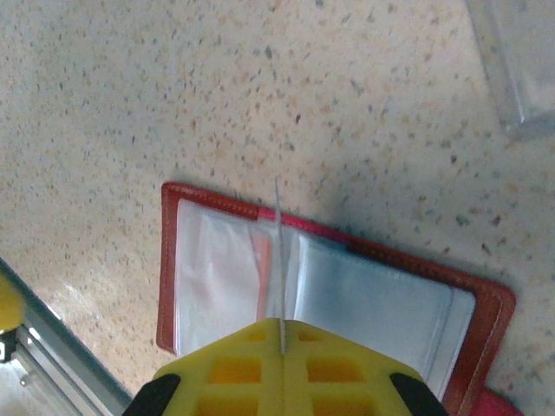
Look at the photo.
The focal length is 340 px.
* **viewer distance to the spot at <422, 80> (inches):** 4.4
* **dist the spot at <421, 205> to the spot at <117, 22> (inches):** 7.0
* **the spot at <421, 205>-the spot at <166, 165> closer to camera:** spot at <421, 205>
